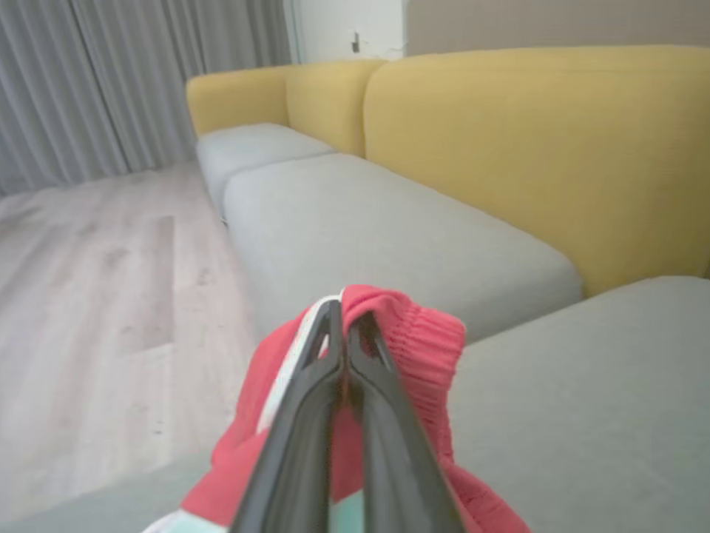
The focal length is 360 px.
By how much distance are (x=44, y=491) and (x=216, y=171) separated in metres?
1.30

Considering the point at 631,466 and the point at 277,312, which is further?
the point at 277,312

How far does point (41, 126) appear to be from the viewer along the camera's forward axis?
271.7cm

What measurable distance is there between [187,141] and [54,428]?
291.2 centimetres

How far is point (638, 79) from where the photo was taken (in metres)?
0.60

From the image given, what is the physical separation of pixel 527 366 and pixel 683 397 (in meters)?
0.15

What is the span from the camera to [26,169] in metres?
2.78

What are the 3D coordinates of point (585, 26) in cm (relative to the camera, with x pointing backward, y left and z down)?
(-92.7, -58.4, -61.0)

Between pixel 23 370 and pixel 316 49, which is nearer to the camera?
pixel 23 370

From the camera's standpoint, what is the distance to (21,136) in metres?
2.69

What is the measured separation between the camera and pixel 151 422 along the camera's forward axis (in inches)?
32.53

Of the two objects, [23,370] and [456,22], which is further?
[456,22]

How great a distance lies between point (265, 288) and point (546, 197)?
621mm

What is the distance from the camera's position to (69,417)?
0.84 meters

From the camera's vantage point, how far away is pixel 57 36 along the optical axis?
8.274ft

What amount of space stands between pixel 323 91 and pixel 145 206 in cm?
132.6

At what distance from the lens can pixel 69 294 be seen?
4.480 feet

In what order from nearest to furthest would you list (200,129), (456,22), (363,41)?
(456,22), (363,41), (200,129)

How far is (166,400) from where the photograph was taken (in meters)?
0.88

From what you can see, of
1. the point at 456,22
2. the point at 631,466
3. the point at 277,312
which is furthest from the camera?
the point at 456,22

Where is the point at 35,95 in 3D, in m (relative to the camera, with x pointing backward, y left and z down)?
(-2.610, 2.445, -1.311)

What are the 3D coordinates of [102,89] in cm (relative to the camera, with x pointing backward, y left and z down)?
(-278.1, 201.0, -141.5)

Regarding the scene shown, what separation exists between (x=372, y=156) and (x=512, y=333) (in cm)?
115.1
